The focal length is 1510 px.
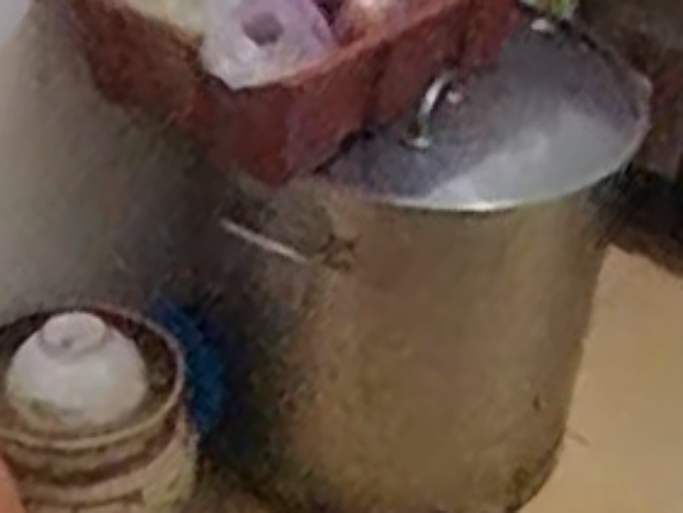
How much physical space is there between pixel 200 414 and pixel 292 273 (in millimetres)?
233

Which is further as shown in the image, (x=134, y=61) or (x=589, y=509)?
(x=589, y=509)

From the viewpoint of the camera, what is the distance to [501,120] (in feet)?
5.24

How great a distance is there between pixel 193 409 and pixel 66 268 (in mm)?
216

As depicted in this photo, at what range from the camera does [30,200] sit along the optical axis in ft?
5.25

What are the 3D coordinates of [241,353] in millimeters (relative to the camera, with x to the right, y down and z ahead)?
(-110, 108, 1672)

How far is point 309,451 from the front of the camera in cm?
173.8

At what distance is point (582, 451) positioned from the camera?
6.362 feet

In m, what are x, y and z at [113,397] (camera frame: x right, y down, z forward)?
(-0.251, 0.155, 1.672)

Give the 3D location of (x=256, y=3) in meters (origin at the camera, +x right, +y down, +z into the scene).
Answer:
(-0.078, -0.234, 1.407)

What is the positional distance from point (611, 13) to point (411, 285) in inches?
21.38

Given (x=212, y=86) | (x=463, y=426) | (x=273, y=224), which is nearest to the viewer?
(x=212, y=86)

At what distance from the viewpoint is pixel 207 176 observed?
1.51 metres

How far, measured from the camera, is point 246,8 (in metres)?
1.39

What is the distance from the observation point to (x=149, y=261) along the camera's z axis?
1.62m

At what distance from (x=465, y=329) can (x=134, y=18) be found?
520 millimetres

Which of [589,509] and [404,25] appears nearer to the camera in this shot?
[404,25]

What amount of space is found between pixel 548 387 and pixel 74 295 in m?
0.56

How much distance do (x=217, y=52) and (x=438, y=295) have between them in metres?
0.41

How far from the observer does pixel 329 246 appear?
1.58 meters

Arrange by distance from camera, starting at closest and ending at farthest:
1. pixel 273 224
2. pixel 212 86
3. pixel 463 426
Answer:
1. pixel 212 86
2. pixel 273 224
3. pixel 463 426

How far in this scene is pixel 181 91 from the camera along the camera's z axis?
1434mm

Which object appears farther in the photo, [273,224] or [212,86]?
[273,224]
